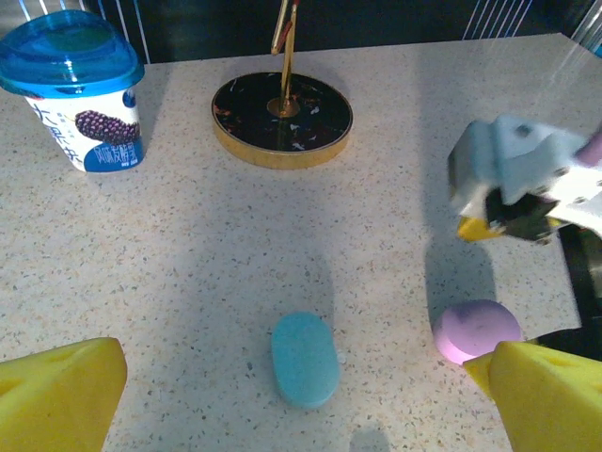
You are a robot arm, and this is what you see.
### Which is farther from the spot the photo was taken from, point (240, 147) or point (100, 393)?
point (240, 147)

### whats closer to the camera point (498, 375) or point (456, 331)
point (498, 375)

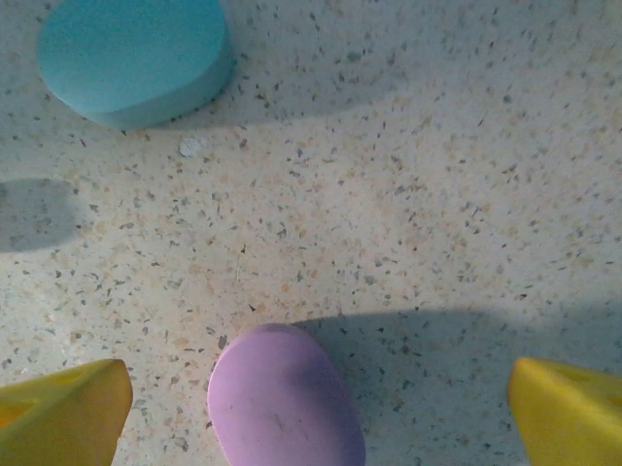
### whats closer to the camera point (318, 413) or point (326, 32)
point (318, 413)

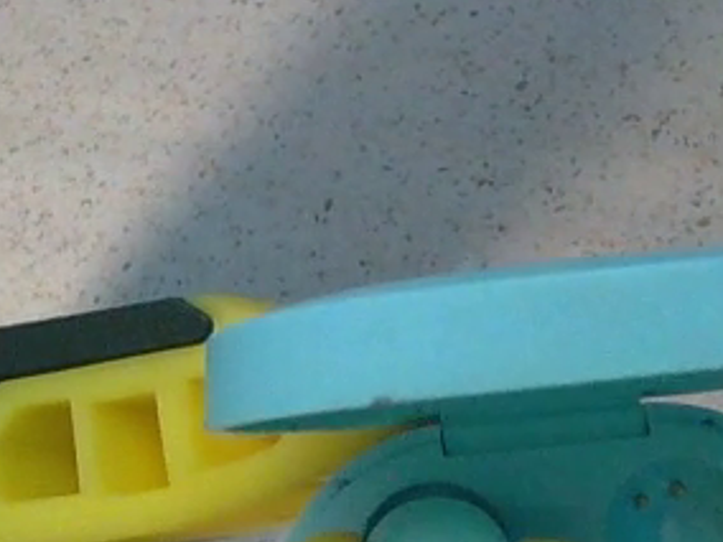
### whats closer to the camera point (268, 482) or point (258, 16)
point (268, 482)

